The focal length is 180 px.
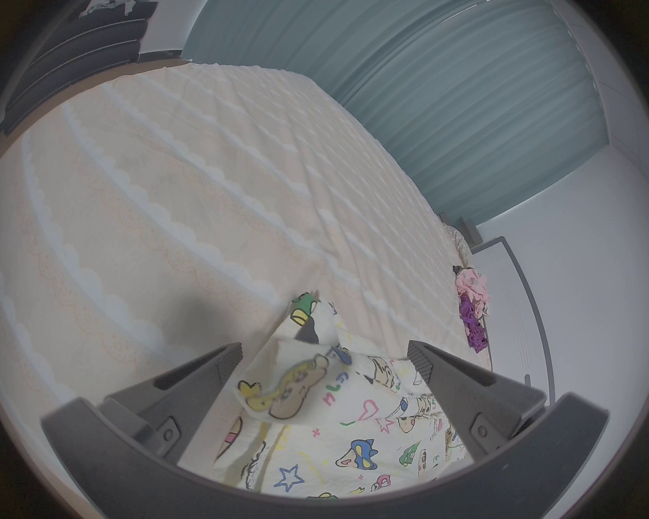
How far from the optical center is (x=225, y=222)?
0.152m

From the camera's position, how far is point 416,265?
434mm

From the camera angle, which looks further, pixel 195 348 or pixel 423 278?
pixel 423 278

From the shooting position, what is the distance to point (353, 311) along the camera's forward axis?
0.208 meters

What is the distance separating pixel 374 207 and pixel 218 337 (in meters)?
0.391

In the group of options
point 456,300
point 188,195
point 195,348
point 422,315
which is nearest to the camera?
point 195,348

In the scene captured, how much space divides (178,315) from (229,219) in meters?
0.096

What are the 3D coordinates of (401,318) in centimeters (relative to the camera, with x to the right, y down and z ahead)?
(13.0, 10.0, 27.9)

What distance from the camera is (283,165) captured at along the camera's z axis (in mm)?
241

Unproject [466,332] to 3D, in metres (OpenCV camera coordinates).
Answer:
(0.592, 0.307, 0.585)

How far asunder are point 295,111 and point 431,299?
60.2 centimetres

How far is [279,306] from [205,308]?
6.3cm

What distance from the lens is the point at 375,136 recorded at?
116.0 centimetres

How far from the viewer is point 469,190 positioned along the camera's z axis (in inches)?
50.21

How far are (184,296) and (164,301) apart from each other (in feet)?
0.048

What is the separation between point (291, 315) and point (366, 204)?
31.7 centimetres

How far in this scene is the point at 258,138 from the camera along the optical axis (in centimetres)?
23.1

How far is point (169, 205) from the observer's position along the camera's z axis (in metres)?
0.121

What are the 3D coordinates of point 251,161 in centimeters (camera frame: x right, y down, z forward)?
(-9.5, -12.9, 20.4)

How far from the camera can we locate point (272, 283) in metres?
0.159

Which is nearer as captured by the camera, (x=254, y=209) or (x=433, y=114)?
(x=254, y=209)

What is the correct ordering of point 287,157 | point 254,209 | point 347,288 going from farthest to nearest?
point 287,157 → point 347,288 → point 254,209

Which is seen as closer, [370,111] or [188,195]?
[188,195]
